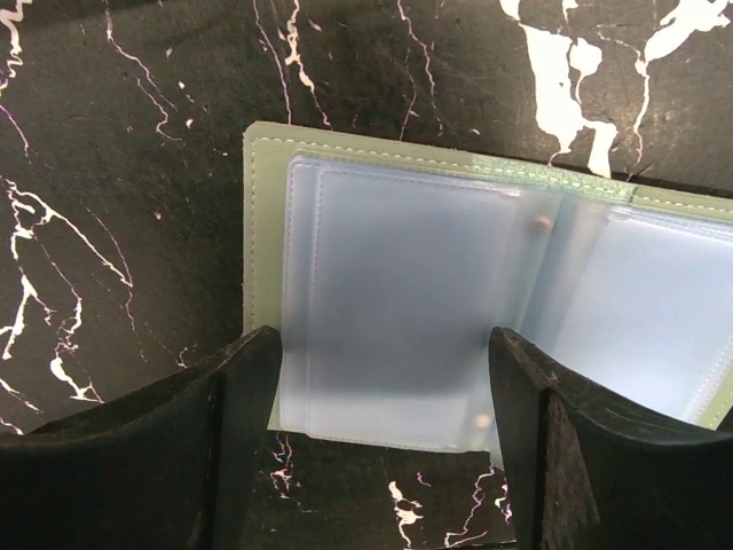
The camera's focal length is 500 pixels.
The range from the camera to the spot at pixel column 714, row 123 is 4.7in.
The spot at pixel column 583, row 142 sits 4.9in from the camera.
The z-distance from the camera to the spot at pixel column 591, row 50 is 4.5in.
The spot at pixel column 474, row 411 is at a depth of 6.4in.
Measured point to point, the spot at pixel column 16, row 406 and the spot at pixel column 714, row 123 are 9.5in apart.
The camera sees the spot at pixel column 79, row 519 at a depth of 2.4in.
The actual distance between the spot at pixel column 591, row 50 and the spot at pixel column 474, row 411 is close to 4.4in.
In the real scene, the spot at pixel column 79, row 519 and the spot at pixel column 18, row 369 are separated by 5.7in, point to point.
